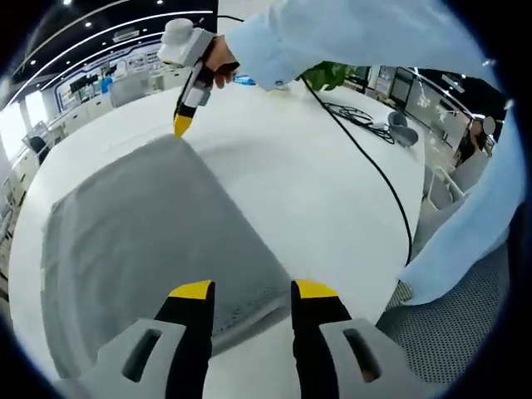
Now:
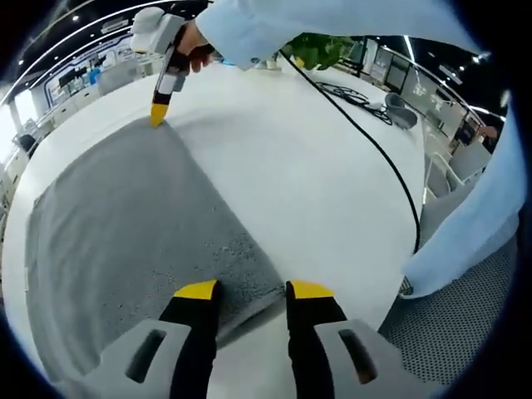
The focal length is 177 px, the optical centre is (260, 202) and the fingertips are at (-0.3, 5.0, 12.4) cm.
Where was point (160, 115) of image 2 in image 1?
[183, 128]
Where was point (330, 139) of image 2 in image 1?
[336, 162]
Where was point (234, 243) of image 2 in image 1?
[249, 251]
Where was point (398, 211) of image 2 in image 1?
[393, 227]
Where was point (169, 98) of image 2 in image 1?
[193, 112]
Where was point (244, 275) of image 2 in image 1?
[256, 280]
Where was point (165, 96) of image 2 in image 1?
[191, 109]
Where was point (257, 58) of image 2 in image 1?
[281, 81]
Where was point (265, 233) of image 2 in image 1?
[278, 244]
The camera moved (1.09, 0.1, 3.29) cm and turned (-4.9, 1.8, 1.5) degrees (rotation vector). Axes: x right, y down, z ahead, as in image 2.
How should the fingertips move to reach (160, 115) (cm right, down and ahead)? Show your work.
Same point in image 1: (183, 128)
Lens distortion: too large to triangulate
Depth by eye ≈ 22.3 cm
Right of the camera ≈ -15.8 cm
Down from the camera ≈ -13.7 cm
From the fingertips = (right, down, depth) − fingertips = (-15.8, -13.7, 22.3) − (-0.3, 5.0, 12.4) = (-15.5, -18.7, 9.9) cm
Between the fingers? no
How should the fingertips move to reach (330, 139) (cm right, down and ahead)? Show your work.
Same point in image 1: (336, 162)
Lens distortion: small
Without the rotation = (336, 162) rotated by (4.9, -1.8, -1.5) degrees = (330, 144)
Disparity in y = 144 − 139 = 5 px, too small to triangulate
Depth by eye ≈ 26.9 cm
Right of the camera ≈ 11.8 cm
Down from the camera ≈ -10.7 cm
From the fingertips = (right, down, depth) − fingertips = (11.8, -10.7, 26.9) − (-0.3, 5.0, 12.4) = (12.1, -15.7, 14.5) cm
Between the fingers? no
